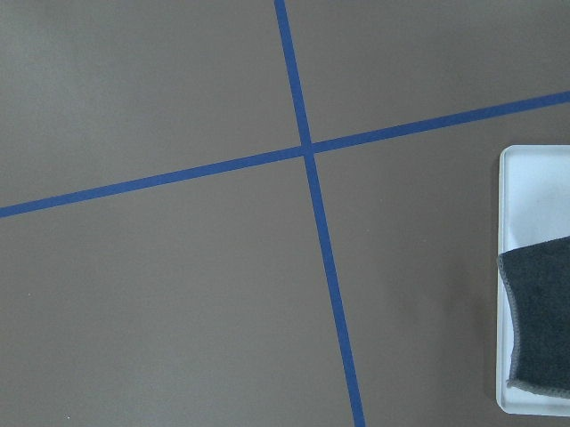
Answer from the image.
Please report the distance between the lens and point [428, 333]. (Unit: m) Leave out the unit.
0.39
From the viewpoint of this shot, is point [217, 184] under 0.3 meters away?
no
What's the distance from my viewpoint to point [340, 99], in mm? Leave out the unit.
394
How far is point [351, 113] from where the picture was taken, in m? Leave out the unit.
0.39
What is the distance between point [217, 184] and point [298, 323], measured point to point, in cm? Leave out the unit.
16
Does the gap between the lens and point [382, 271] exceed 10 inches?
yes
